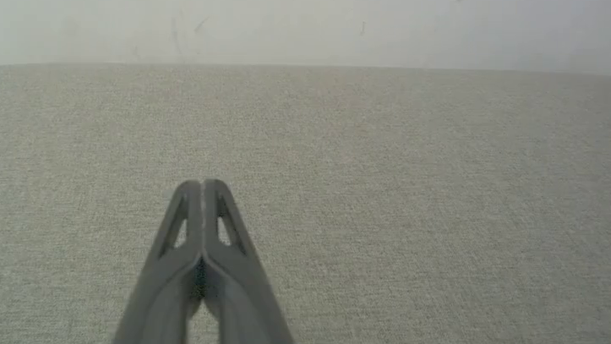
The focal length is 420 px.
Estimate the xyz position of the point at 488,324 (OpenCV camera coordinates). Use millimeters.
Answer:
(84, 72, 225)

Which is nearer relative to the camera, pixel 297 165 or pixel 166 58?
pixel 297 165

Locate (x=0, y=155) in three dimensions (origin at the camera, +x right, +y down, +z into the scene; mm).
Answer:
(-218, -9, 264)

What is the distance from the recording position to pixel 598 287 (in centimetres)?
25.4

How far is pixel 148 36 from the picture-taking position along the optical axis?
1.785 ft

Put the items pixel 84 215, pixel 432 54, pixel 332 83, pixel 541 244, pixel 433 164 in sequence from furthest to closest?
pixel 432 54 → pixel 332 83 → pixel 433 164 → pixel 541 244 → pixel 84 215

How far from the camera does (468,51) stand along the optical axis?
67.1cm

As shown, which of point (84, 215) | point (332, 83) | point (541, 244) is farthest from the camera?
point (332, 83)

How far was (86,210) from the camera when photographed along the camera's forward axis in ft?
0.769

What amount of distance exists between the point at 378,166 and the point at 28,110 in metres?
0.287

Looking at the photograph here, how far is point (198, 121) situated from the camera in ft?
1.061

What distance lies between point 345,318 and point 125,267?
113 mm

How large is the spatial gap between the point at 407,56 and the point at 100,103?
1.540 ft

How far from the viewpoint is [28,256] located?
0.677 feet

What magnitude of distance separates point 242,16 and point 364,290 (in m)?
0.442

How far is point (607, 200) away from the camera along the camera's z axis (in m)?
0.311

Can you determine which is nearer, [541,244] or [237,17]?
[541,244]

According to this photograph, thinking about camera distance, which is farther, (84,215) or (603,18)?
(603,18)

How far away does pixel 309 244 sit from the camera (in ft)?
0.787

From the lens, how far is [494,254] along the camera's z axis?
0.844 feet

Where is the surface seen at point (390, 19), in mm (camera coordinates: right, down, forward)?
(119, -214, 608)

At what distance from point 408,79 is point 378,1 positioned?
0.200 meters

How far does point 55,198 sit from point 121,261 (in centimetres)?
7.1
